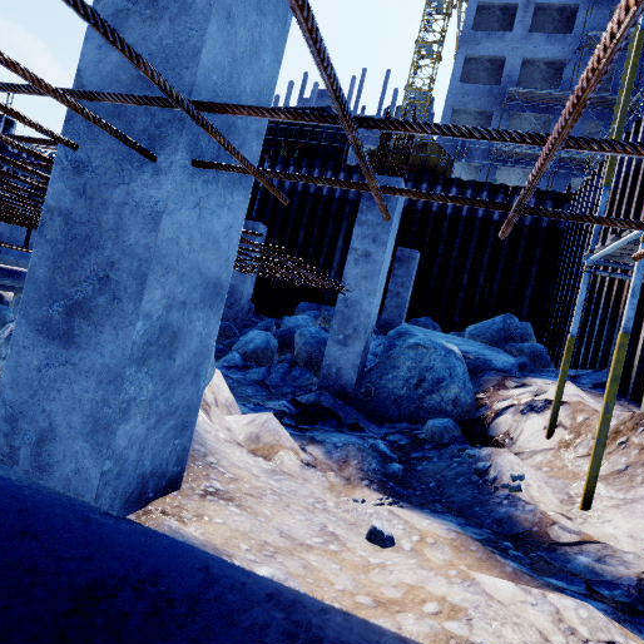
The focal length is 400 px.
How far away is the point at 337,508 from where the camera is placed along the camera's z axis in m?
3.05

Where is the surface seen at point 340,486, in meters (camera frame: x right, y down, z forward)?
(0.19, 1.63, 3.98)

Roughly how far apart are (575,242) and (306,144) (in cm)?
1058

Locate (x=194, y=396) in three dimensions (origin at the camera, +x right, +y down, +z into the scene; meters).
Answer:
(-0.66, 0.39, 2.12)

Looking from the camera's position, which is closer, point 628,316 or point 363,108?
point 628,316

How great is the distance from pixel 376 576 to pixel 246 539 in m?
0.70

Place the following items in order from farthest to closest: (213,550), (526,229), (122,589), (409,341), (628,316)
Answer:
(526,229)
(409,341)
(628,316)
(213,550)
(122,589)

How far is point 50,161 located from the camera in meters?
2.11

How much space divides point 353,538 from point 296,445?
70.6 inches

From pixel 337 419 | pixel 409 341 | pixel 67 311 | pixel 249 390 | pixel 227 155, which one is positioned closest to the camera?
pixel 67 311

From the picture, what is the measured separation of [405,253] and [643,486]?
8.41m

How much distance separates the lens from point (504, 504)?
3594 mm

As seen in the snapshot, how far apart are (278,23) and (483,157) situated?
30.5 metres

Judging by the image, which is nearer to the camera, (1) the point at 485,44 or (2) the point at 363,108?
(1) the point at 485,44

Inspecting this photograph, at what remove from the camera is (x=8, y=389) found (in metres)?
1.78

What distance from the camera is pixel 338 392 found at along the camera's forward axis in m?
6.47

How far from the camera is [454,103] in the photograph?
29.0 m

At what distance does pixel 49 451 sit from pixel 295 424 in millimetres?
4087

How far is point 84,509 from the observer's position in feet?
1.91

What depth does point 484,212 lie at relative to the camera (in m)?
13.1

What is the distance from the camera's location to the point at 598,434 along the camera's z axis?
352 cm

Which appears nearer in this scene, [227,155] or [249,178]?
[227,155]

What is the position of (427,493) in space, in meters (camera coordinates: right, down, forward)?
(1.09, 1.75, 4.08)
